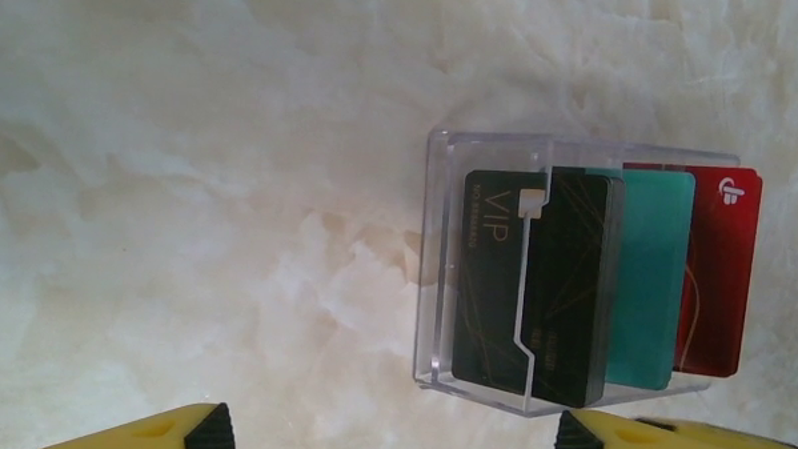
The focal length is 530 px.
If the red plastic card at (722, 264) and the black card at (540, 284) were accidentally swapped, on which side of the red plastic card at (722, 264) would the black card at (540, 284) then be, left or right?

right

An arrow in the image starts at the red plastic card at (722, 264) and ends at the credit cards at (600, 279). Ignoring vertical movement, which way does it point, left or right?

left

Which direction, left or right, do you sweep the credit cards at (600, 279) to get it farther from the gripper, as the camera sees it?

right

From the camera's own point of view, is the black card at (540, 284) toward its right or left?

right

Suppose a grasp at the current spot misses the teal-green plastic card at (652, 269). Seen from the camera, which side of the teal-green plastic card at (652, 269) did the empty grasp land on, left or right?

left

